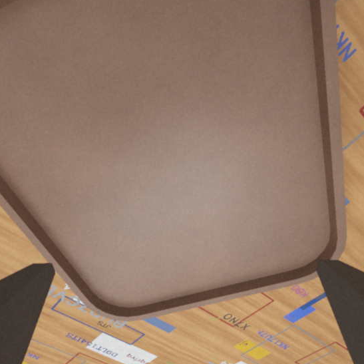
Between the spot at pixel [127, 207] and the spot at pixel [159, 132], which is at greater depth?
The spot at pixel [127, 207]

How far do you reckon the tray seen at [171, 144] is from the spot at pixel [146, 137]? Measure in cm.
Roughly 1.3 cm

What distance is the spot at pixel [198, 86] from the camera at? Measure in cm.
Roughly 10.8 cm

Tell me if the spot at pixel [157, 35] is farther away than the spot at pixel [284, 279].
Nope

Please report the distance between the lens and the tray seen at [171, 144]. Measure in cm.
Roughly 12.0 cm

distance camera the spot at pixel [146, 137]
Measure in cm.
Roughly 11.9 cm

